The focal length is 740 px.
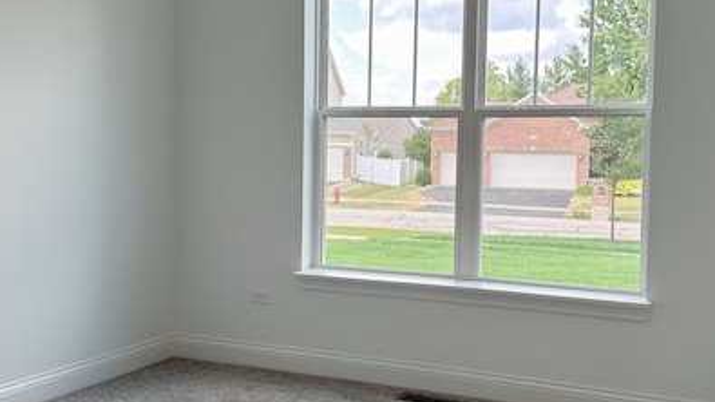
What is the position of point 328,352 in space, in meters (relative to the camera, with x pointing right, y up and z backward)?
(-0.16, -0.86, -4.22)

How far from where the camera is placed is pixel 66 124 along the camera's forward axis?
3.87 meters

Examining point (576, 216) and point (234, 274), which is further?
point (234, 274)

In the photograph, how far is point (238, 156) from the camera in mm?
4429

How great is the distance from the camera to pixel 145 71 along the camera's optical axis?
437 cm

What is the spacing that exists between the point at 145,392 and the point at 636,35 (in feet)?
10.1

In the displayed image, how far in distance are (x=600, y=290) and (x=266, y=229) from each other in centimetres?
191

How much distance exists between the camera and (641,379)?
3.48 m

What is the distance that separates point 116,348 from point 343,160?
5.48 feet

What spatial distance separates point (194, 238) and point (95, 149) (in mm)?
846

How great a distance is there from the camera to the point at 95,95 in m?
4.04

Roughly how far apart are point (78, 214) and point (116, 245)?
0.34 metres

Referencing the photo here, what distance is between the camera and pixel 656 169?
135 inches

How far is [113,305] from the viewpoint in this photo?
13.9 feet

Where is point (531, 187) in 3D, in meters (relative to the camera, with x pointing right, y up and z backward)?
(0.91, 0.07, -3.83)

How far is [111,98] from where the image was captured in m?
4.15

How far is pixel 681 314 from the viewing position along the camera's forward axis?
3.40m

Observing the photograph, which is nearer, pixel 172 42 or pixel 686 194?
pixel 686 194

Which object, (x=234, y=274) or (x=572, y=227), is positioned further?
(x=234, y=274)

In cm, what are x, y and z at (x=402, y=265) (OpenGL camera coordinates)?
(26, -36, -418)

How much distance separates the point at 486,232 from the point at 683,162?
107 centimetres
